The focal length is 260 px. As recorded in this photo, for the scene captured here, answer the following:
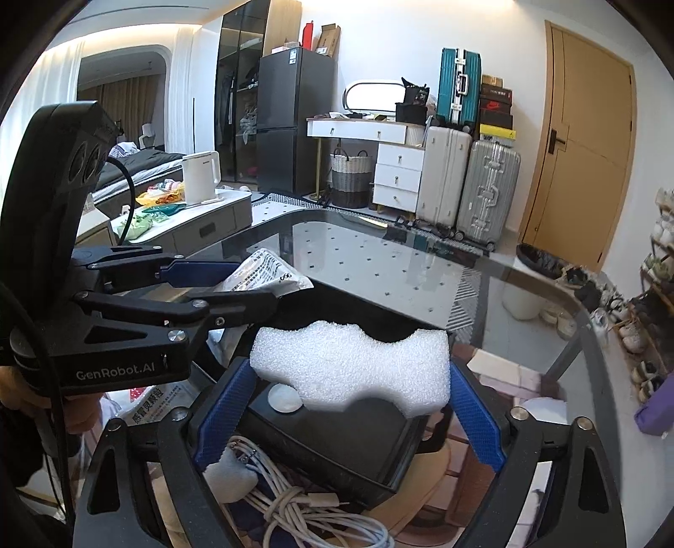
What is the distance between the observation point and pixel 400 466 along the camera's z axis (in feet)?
0.319

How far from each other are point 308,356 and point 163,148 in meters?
4.298

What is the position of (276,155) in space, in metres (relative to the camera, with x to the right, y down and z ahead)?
(-0.661, -1.231, 2.036)

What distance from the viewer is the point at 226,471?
0.351 ft

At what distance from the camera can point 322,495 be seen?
0.377ft

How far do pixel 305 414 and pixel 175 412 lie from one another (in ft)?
0.428

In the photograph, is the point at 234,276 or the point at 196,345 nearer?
the point at 196,345

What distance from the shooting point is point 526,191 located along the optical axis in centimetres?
164.0

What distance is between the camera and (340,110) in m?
1.970

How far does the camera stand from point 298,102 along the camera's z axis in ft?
5.580

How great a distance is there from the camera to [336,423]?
0.179m

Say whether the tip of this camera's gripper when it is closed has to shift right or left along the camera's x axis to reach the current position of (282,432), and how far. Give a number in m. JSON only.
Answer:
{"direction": "left", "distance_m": 0.033}

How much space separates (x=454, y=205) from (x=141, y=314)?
6.008 ft

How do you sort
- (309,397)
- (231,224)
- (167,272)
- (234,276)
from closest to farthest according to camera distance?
(309,397) → (167,272) → (234,276) → (231,224)

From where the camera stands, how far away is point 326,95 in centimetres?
187.5

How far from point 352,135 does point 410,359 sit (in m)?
1.986

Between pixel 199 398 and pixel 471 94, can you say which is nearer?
pixel 199 398

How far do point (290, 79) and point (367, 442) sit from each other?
7.863ft

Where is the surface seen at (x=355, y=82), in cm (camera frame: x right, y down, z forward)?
(4.9, -186.7, 174.7)

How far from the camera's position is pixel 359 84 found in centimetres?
173.9

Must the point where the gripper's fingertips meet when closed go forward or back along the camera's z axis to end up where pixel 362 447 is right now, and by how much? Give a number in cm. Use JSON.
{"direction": "forward", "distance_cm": 3.5}

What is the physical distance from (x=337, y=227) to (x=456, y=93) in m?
1.518

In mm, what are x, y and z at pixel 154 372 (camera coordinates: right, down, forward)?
(-69, 29, 69)

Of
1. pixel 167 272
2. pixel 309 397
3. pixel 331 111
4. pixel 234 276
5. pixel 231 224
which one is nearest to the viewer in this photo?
pixel 309 397

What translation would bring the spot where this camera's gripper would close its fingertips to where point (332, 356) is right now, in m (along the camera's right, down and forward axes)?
(-0.008, -0.009, -0.021)

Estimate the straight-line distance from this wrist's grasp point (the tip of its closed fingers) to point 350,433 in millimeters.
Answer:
82

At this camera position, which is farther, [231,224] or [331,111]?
[331,111]
